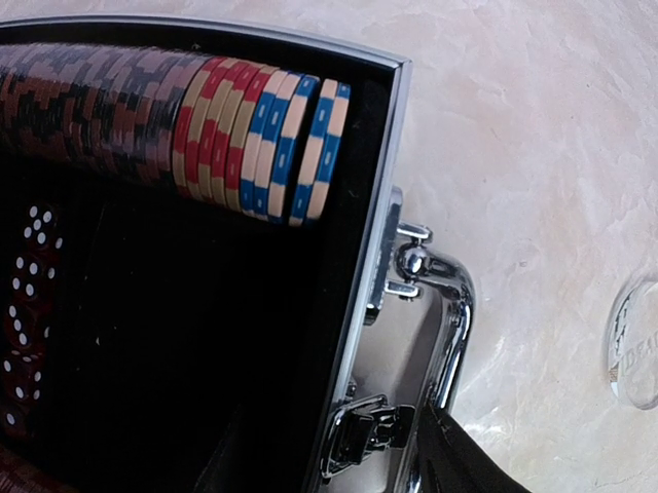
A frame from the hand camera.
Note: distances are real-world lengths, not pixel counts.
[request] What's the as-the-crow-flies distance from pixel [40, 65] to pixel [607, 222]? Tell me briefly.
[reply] It comes to 21.5 centimetres.
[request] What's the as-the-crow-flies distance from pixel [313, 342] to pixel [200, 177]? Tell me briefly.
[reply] It comes to 4.6 centimetres.
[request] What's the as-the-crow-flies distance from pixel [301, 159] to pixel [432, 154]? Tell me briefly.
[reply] It comes to 6.4 centimetres.
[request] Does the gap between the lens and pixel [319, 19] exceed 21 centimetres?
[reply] No.
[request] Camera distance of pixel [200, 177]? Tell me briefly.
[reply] Roughly 7.8 centimetres from the viewpoint.
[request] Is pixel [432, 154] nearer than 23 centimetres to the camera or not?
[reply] Yes.
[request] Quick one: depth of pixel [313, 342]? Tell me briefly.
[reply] The camera is 8.1 centimetres from pixel [313, 342].
